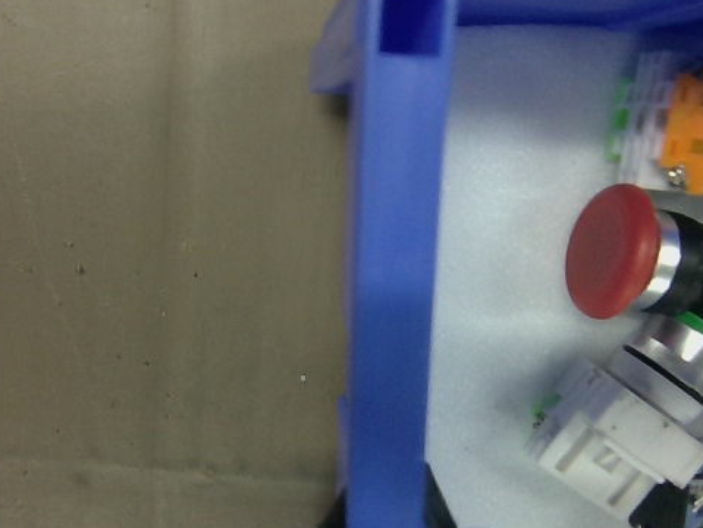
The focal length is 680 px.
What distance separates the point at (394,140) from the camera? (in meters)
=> 0.088m
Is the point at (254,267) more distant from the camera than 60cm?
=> no
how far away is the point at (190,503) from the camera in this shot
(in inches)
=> 10.3in
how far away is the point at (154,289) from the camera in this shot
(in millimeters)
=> 243mm
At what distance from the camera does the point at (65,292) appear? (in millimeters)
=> 242mm
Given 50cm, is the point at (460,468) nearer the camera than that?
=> yes
